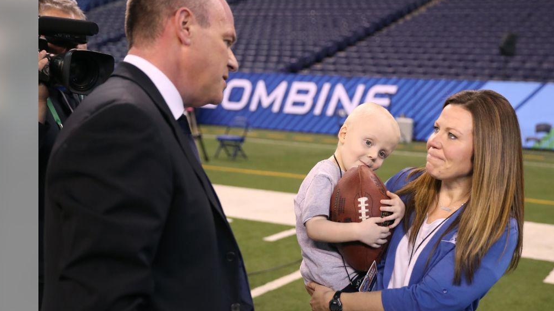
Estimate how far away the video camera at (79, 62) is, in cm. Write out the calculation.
Edge pixels: (77, 19), (77, 94)
Actual size ≈ 23.8 cm
Size in pixels = 94 - 19 = 75 px
Focal length ≈ 650 px
Distance = focal length * actual size / size in pixels = 650 * 23.8 / 75 = 206.3 cm
